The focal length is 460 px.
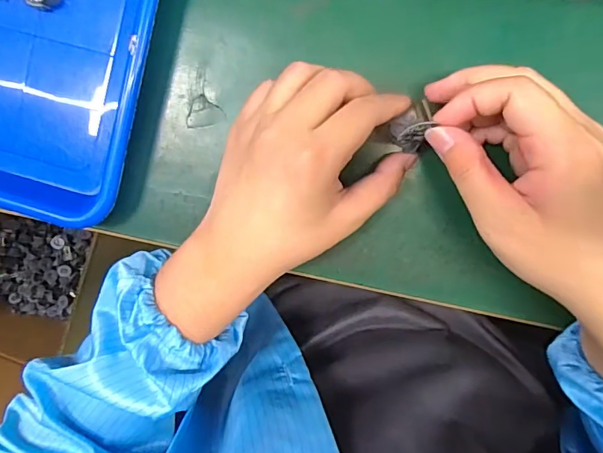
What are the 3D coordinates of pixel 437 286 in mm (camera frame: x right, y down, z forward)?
(92, 40, 323)

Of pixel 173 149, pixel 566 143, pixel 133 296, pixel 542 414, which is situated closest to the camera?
pixel 566 143

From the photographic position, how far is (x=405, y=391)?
1.058 ft

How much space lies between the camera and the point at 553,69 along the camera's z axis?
299 millimetres

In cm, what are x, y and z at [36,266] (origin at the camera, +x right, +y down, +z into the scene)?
(-60.0, 9.0, 100.6)

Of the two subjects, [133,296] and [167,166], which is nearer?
[133,296]

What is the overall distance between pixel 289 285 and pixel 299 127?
0.742 feet

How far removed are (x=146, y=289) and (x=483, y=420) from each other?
24.1 centimetres

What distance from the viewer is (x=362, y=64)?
0.31 meters

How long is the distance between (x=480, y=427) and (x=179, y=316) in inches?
8.27

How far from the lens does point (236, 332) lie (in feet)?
1.03

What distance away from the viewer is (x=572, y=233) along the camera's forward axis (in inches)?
9.15

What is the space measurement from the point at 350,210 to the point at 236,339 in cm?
11.8

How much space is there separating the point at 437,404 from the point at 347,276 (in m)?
0.10

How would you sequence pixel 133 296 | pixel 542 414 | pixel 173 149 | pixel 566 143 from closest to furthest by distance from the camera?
pixel 566 143 < pixel 133 296 < pixel 173 149 < pixel 542 414

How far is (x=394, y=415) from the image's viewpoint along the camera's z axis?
297 millimetres

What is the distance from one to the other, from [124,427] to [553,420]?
30.1 centimetres

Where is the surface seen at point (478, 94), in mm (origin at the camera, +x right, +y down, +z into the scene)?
(91, -69, 238)

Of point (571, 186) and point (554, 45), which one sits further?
point (554, 45)

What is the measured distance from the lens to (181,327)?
0.925 feet

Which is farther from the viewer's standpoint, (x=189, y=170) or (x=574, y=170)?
(x=189, y=170)

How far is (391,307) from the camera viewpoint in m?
0.39

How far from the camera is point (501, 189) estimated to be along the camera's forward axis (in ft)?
0.80
